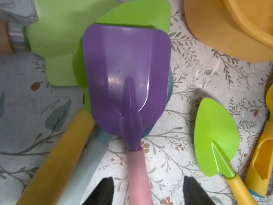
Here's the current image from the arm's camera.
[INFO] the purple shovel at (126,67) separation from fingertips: 7.8 cm.
